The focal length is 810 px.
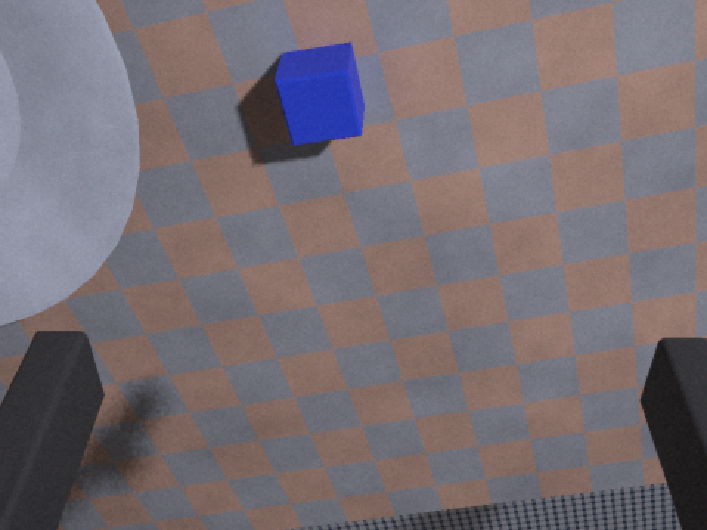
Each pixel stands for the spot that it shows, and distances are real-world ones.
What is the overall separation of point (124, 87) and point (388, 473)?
11.43 inches

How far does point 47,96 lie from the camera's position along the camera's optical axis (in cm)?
35.1

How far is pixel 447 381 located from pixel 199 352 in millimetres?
139

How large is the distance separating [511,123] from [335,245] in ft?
0.346

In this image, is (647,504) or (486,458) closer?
(486,458)

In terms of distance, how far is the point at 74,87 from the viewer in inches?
13.50

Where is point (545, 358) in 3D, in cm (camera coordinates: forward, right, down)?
(44.1, 10.5, 5.1)

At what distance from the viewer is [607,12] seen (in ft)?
1.059

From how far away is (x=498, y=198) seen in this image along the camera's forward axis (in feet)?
1.245

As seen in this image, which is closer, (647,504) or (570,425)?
(570,425)

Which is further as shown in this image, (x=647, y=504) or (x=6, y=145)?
(x=647, y=504)

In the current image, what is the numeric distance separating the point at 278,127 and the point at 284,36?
0.043m

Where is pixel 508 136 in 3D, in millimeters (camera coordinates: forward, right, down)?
(359, 69, -57)

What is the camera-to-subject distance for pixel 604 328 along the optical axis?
42.6 centimetres

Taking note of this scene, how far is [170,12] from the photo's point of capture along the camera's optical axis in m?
0.334

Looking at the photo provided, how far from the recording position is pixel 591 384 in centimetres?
45.2

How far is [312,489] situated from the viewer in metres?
0.522

